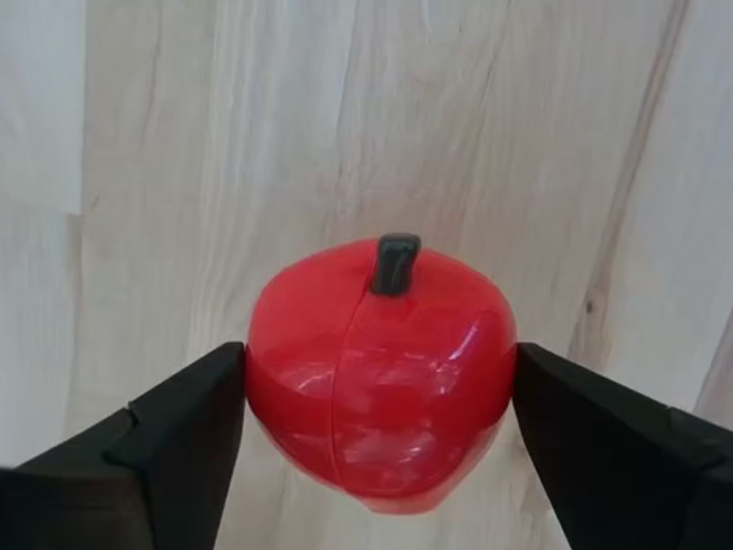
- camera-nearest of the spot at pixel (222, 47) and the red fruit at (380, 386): The red fruit at (380, 386).
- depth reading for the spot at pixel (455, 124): 165 mm.
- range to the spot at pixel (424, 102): 164 mm.
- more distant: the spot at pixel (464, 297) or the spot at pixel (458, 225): The spot at pixel (458, 225).
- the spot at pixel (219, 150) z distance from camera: 174 mm.
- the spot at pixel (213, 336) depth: 190 mm.
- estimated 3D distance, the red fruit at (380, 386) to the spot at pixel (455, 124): 107 mm.
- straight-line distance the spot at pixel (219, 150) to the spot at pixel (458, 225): 86 mm.
